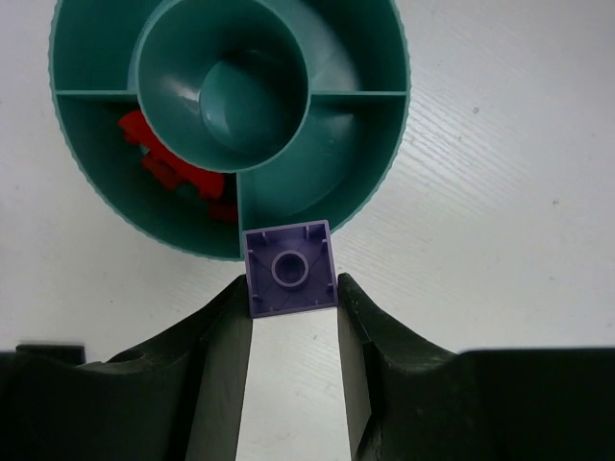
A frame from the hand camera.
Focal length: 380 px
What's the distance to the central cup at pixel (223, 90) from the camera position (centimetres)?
Around 22.0 centimetres.
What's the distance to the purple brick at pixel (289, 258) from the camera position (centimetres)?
Around 15.0 centimetres.
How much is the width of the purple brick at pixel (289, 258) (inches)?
Around 1.3 inches.
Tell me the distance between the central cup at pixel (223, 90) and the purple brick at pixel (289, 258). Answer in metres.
Around 0.124 metres.
